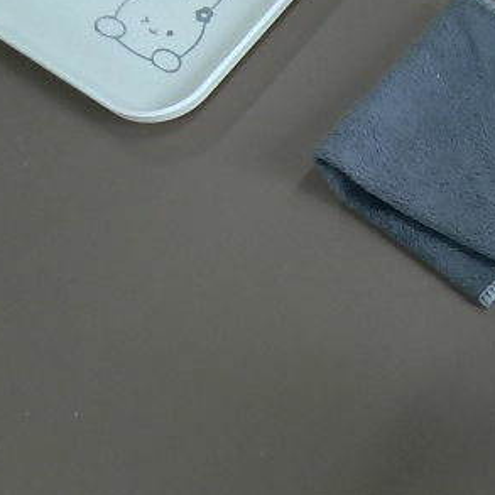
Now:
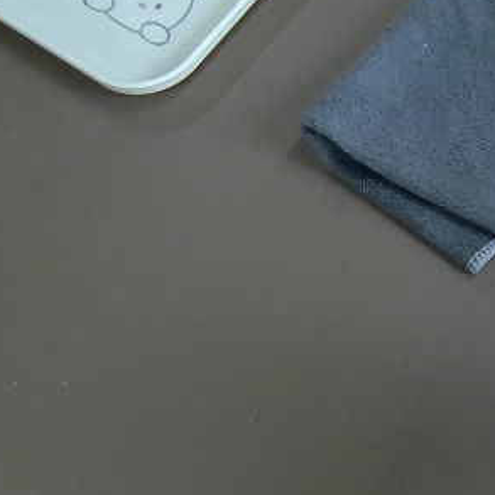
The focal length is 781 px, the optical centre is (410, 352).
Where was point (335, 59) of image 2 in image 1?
[347, 89]
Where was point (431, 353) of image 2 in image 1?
[443, 387]
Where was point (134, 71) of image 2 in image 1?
[145, 99]
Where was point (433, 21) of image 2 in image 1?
[445, 51]
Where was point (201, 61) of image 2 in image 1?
[213, 89]
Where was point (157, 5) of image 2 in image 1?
[169, 32]
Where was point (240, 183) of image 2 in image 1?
[252, 213]
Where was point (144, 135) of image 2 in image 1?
[156, 164]
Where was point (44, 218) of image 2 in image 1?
[56, 247]
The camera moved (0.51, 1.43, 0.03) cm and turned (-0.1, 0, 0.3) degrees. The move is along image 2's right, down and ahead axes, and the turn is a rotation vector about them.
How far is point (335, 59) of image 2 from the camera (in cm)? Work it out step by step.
Match in image 1: (347, 89)
Lens distortion: small
Without the rotation = (347, 89) rotated by (0.1, 0, -0.3) degrees = (346, 88)
Parallax in y = 88 - 59 = 29 px
Pixels from centre = 88 - 352 = -264 px
Depth = (focal length · move down - pixels from centre · move ahead) / parallax = (781 · 1.43 - (-264) · 0.03) / 29 = (1116.83 - (-7.92)) / 29 = 1124.75 / 29 = 38.8 cm
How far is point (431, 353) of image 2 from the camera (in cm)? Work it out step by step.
Match in image 1: (443, 387)
Lens distortion: small
Without the rotation = (443, 387) rotated by (0.1, 0, -0.3) degrees = (443, 385)
Parallax in y = 385 - 353 = 32 px
Pixels from centre = 385 - 352 = 33 px
Depth = (focal length · move down - pixels from centre · move ahead) / parallax = (781 · 1.43 - 33 · 0.03) / 32 = (1116.83 - 0.99) / 32 = 1115.84 / 32 = 34.9 cm
